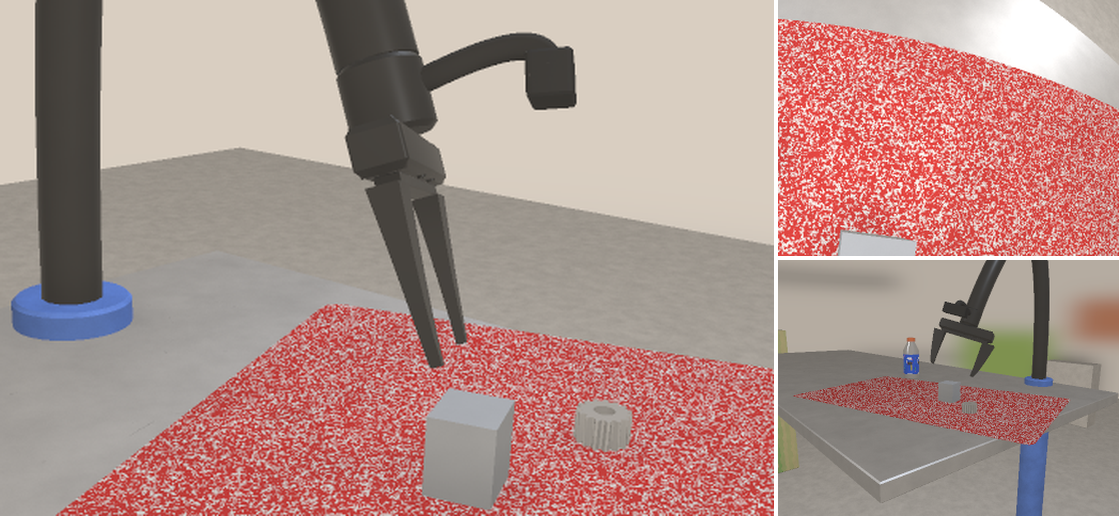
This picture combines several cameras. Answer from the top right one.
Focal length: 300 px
[request] How far into the scene is the spot at (787, 107), counting from the camera?
[reply] Estimated at 7.6 inches.
[request] What's the z-distance of the spot at (1036, 119) from the camera?
[reply] Roughly 10.8 inches from the viewpoint.
[request] Does the spot at (1021, 180) fall at a range of less than 16 inches from the camera? Reply YES or NO.
[reply] YES.
[request] Give the depth of the spot at (959, 160) relative to the camera.
[reply] About 9.1 inches.
[request] How far apart, point to point, are the spot at (1036, 119) and the spot at (787, 107)?
[reply] Just about 8.5 inches.
[request] is the spot at (820, 202) further away than 5 inches from cam
Reply YES or NO.
[reply] YES.
[request] Estimate how far from the lens the spot at (1054, 116) is.
[reply] It's about 11.3 inches away.
